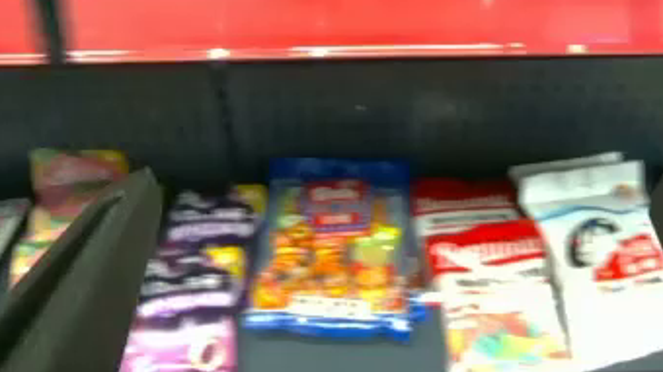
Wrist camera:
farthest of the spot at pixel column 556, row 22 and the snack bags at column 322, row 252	snack bags at column 322, row 252
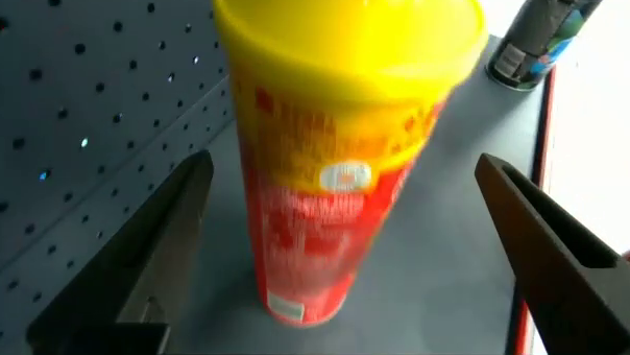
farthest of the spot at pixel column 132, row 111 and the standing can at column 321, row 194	spot at pixel column 132, row 111
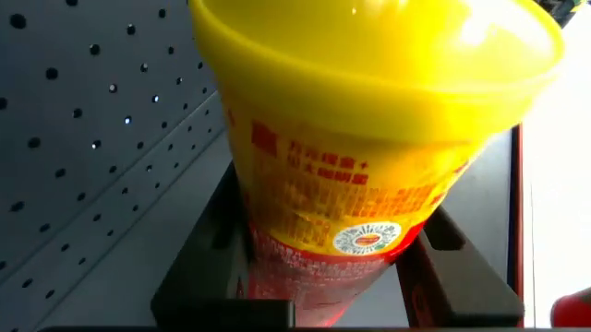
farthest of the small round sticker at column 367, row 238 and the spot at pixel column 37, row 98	spot at pixel column 37, row 98
